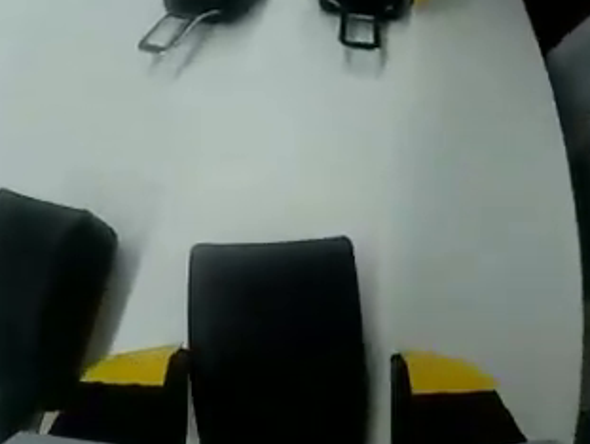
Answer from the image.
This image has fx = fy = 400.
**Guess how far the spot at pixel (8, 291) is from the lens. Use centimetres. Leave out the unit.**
11.1

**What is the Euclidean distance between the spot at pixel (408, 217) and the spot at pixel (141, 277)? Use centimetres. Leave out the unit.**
10.6

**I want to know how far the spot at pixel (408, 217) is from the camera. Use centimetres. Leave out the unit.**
15.7

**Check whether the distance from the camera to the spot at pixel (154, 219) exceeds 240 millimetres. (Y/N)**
N

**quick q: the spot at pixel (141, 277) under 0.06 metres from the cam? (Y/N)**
N

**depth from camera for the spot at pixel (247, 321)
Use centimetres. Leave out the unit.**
11.9

